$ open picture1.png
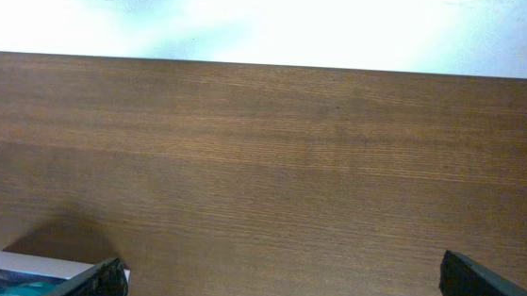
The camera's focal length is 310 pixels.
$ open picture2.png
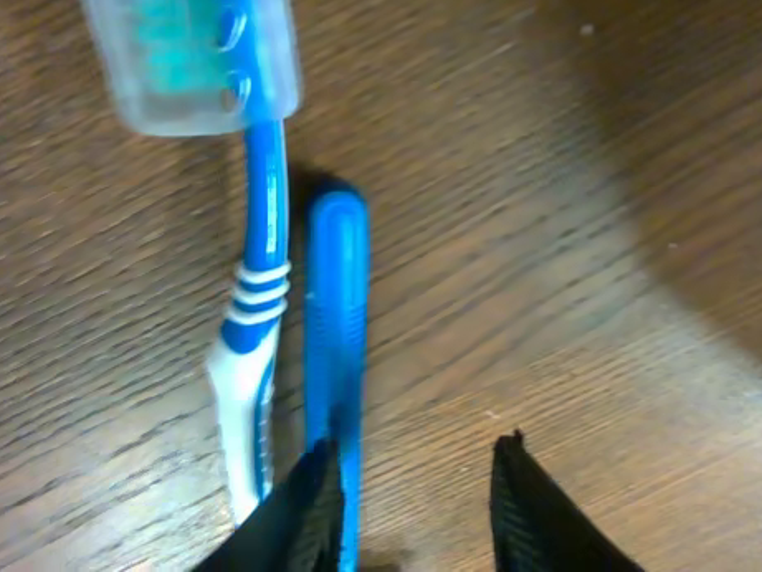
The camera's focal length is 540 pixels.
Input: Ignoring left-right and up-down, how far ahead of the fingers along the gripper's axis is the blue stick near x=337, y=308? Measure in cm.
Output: around 1.4 centimeters
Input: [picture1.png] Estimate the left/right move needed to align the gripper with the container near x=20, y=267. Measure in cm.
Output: left by 27.7 centimeters
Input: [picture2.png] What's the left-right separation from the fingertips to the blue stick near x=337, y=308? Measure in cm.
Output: left by 1.4 centimeters
